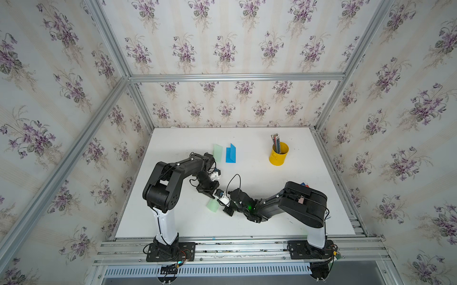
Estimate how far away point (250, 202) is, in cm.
73.4
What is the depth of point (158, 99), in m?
1.101
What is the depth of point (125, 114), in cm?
94.9
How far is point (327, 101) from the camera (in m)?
1.110
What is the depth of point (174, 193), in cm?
51.3
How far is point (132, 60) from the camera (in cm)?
90.4
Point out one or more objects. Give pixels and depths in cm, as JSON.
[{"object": "blue square paper", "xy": [230, 154], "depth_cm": 103.2}, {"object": "yellow metal pencil bucket", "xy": [275, 158], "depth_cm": 97.0}]
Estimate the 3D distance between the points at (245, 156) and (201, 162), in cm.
43.2
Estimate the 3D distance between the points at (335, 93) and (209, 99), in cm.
77.0
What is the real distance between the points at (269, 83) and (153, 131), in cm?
84.0
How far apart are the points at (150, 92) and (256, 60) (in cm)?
65.8
